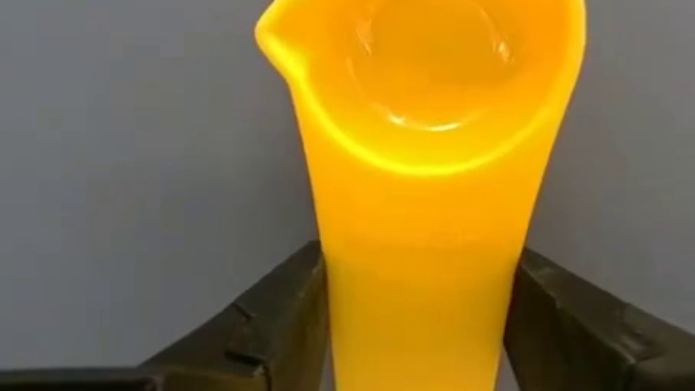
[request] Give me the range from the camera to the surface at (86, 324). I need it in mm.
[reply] 144 mm.
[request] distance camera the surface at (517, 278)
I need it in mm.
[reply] It's roughly 93 mm from the lens.
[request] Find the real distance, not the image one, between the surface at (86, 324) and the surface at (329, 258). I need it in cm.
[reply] ~8.6 cm
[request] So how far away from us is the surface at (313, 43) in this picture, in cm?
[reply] It's about 9.0 cm away.
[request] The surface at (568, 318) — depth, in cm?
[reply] 7.5 cm or so.
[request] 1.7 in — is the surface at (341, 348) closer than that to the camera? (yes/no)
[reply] No.
